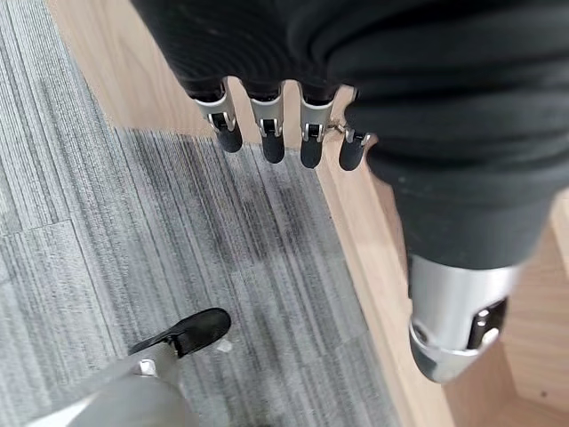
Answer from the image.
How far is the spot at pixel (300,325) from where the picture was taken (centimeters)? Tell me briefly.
Roughly 62.9 centimetres from the viewpoint.

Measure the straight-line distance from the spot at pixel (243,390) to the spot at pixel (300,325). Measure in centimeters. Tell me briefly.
Somewhere around 17.2 centimetres.

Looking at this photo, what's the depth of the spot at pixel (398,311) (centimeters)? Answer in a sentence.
I'd say 65.5 centimetres.

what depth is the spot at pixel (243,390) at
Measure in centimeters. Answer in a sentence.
It's 56.9 centimetres away.

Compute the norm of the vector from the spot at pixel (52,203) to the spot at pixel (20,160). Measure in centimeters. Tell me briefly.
Approximately 9.3 centimetres.

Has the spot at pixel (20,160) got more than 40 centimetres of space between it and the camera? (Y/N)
Y

